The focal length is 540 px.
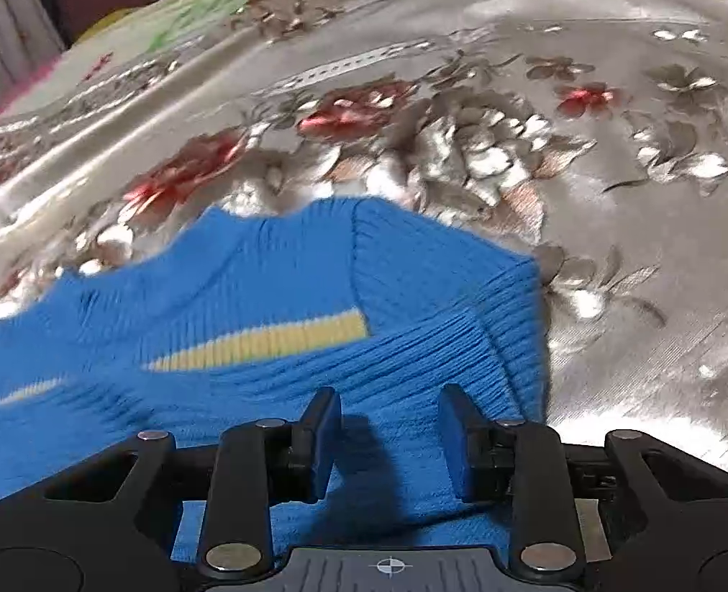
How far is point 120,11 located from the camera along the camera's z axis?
1.689m

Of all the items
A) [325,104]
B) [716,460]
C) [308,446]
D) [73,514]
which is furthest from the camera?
[325,104]

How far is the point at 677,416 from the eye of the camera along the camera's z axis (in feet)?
0.470

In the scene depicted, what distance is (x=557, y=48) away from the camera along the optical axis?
30.1 cm

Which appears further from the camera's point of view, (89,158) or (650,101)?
(89,158)

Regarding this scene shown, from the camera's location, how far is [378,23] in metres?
0.442

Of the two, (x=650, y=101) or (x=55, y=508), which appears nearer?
(x=55, y=508)

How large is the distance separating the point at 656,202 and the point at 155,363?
0.228m

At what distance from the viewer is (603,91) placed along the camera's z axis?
0.833 ft

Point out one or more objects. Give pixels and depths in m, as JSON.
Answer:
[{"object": "sweater", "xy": [247, 335], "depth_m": 0.219}]

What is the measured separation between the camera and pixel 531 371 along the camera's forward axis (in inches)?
6.06

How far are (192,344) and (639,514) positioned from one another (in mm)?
200

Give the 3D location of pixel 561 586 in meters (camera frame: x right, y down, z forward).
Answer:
(0.022, 0.034, 0.052)

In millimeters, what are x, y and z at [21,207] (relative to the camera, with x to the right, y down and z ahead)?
(-332, -81, 439)

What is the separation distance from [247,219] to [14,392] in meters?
0.164

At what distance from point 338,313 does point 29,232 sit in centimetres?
34.3

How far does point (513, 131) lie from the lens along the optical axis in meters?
0.258

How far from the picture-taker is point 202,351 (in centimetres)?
22.3
